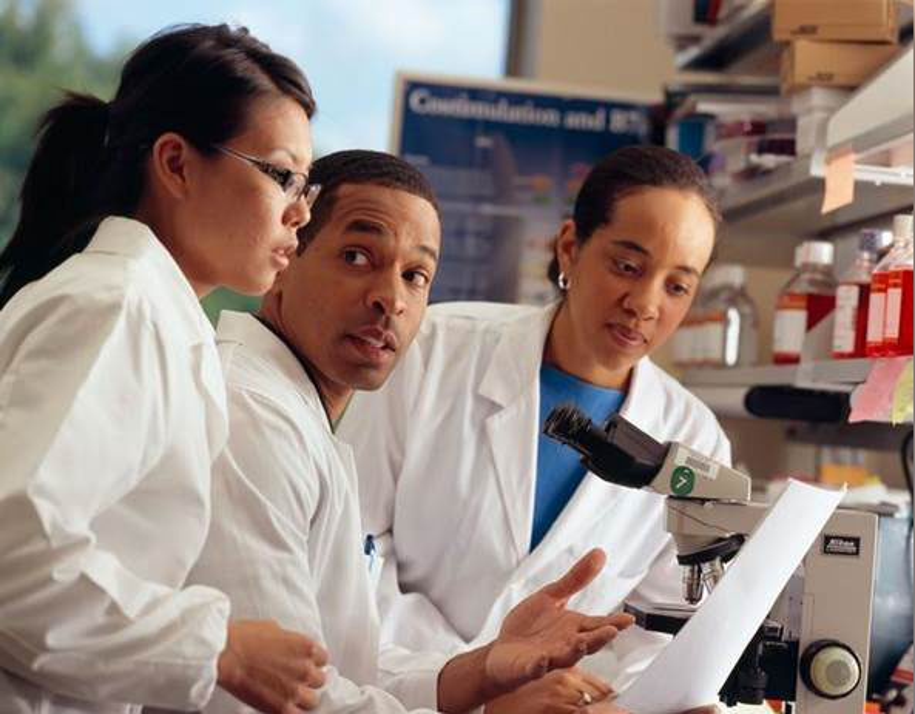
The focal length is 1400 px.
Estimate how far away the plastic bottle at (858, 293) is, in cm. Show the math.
Opposite edges: (872, 228), (842, 358)
Real size ≈ 21.4 cm
Apparent size = sqrt((872 - 842)^2 + (358 - 228)^2) = 133 px
Depth = focal length * real size / apparent size = 1400 * 21.4 / 133 = 225.3 cm
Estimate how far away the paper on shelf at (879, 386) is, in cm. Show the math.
Opposite edges: (881, 357), (881, 422)
Real size ≈ 9.5 cm
Apparent size = 422 - 357 = 65 px
Depth = focal length * real size / apparent size = 1400 * 9.5 / 65 = 204.6 cm
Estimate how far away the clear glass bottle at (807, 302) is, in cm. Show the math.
Opposite edges: (811, 240), (798, 362)
Real size ≈ 23.3 cm
Apparent size = sqrt((811 - 798)^2 + (362 - 240)^2) = 123 px
Depth = focal length * real size / apparent size = 1400 * 23.3 / 123 = 265.2 cm
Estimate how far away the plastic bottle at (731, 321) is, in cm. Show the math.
Opposite edges: (731, 264), (730, 366)
Real size ≈ 23.2 cm
Apparent size = sqrt((731 - 730)^2 + (366 - 264)^2) = 102 px
Depth = focal length * real size / apparent size = 1400 * 23.2 / 102 = 318.4 cm
